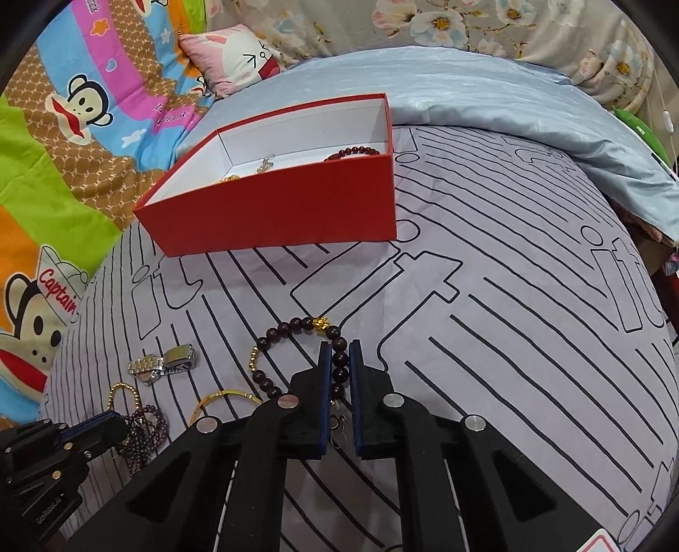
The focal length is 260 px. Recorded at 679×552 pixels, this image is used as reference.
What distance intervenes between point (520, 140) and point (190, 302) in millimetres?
430

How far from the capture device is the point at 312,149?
303mm

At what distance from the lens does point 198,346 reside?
162 millimetres

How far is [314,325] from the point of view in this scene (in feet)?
0.495

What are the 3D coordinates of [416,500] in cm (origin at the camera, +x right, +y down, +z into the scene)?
(1.6, 4.6, 4.1)

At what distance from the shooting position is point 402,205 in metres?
0.204

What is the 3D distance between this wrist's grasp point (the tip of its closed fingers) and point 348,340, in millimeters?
17

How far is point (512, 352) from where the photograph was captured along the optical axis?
119 mm

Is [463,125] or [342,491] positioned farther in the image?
[463,125]

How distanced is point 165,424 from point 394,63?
0.920 meters

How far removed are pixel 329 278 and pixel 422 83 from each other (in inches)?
17.44

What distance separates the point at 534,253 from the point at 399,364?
5.03 inches

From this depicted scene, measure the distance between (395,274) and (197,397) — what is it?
151mm

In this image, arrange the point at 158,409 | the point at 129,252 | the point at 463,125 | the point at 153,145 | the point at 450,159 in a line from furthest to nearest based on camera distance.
1. the point at 153,145
2. the point at 463,125
3. the point at 129,252
4. the point at 450,159
5. the point at 158,409

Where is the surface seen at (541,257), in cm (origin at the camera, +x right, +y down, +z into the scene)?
(14.4, -2.0, 14.7)

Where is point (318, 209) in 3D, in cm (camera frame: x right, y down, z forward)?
(-1.4, -4.9, 16.6)

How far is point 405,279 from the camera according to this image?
0.162 m

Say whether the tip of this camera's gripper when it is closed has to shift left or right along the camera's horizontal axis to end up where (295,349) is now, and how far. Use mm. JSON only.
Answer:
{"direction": "left", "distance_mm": 27}

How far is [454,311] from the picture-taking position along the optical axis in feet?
0.464

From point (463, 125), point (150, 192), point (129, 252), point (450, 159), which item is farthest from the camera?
point (463, 125)

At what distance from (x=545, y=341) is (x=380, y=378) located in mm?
106

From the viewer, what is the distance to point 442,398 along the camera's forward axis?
4.54 inches

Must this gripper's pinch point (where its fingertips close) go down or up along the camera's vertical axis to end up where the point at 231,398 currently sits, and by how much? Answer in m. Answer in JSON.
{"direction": "down", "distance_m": 0.030}

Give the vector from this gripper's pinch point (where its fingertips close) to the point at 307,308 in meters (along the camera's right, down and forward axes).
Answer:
(-0.022, -0.023, 0.034)

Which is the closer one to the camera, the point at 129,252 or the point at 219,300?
the point at 219,300

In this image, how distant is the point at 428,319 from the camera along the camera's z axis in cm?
14.2

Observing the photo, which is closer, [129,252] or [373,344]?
[373,344]
